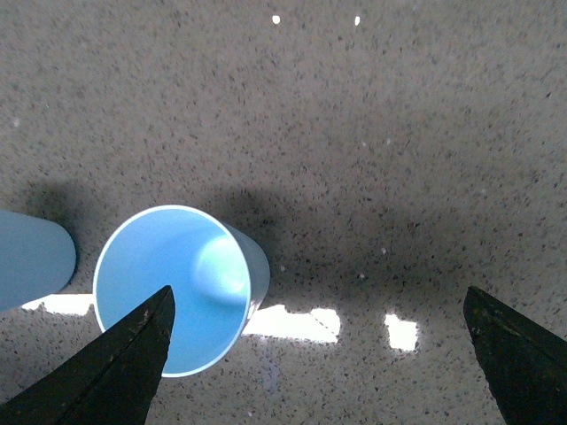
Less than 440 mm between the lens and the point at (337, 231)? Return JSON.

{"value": true}

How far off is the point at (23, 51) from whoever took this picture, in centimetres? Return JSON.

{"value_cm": 28}

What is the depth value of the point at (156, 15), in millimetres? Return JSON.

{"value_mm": 264}

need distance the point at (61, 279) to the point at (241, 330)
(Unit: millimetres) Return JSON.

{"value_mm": 170}

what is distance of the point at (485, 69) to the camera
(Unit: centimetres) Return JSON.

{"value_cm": 22}

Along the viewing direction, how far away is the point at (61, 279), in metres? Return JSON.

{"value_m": 0.25}

